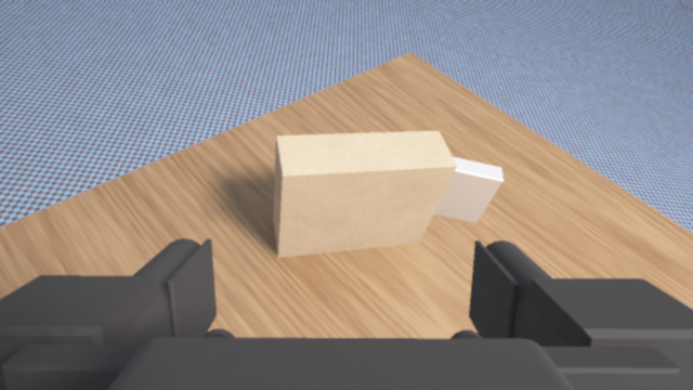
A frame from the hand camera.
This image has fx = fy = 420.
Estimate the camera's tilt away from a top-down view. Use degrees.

42 degrees

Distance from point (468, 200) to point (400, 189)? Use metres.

0.138 metres

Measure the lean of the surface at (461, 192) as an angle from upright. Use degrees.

0 degrees

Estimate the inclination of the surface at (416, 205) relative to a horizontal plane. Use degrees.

90 degrees

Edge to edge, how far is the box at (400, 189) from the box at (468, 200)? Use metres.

0.029 metres

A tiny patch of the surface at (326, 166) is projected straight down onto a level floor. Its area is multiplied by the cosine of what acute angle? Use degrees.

0 degrees

